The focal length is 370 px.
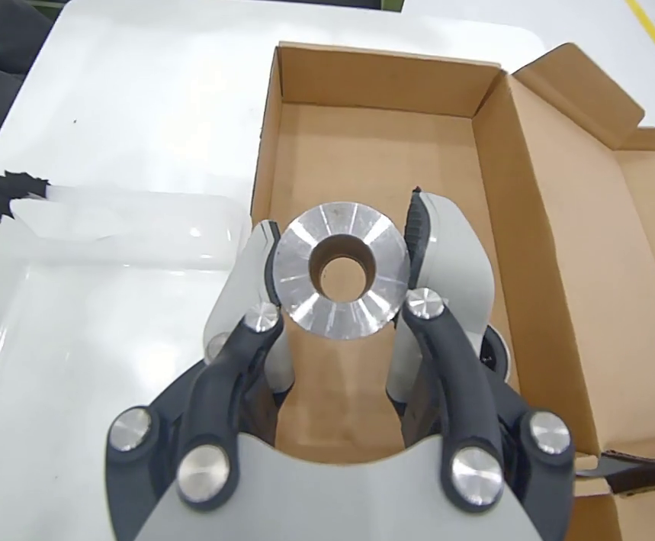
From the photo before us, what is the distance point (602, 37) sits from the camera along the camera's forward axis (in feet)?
4.63

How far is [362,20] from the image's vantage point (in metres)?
0.41

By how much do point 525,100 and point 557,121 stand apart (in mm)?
52

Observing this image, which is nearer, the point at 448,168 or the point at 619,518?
the point at 619,518

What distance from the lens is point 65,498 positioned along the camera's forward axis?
0.825ft

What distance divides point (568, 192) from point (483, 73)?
13.7cm

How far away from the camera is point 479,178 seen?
1.119 ft

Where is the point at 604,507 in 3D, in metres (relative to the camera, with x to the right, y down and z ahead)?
(0.157, 0.137, 0.201)

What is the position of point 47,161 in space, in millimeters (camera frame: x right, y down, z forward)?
(-256, -98, 332)

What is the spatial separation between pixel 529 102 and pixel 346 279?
239mm

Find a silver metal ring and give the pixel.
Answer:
(380,303)

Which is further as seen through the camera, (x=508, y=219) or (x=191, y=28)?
(x=191, y=28)

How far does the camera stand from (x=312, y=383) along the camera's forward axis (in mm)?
277

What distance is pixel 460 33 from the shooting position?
1.353ft

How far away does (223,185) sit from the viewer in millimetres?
332

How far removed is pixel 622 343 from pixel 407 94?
284 mm

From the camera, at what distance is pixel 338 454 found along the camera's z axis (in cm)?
26.3

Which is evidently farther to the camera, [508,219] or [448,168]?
[448,168]
